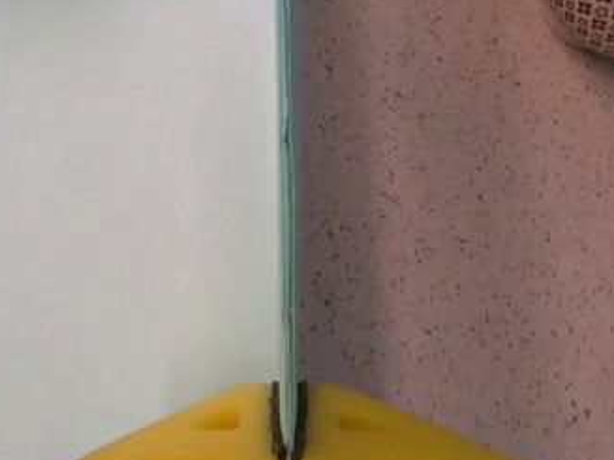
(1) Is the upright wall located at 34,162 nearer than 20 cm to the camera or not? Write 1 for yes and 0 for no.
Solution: 1
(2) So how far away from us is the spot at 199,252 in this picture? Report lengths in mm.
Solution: Approximately 124 mm.
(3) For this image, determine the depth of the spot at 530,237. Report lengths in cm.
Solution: About 36.8 cm.
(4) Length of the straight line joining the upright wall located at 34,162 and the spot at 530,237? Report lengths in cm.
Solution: Close to 28.9 cm.
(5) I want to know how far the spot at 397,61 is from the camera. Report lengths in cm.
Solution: Somewhere near 35.9 cm.
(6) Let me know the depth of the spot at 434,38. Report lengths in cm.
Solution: Its depth is about 37.7 cm.
